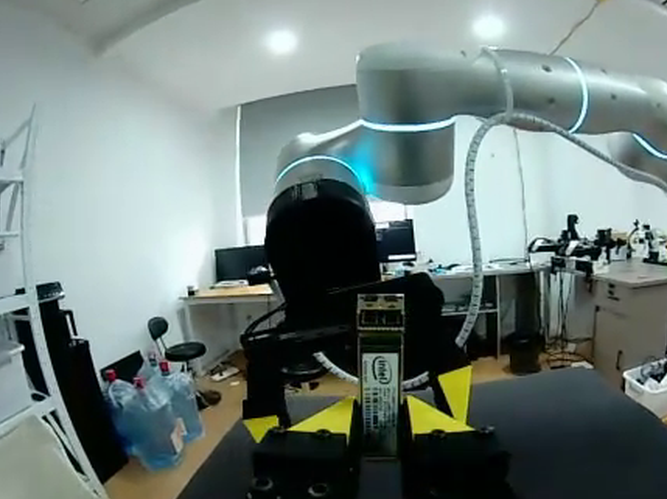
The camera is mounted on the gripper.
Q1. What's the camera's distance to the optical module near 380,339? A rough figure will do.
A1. 0.12 m.

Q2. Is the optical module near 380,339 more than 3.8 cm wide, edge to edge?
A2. Nope.

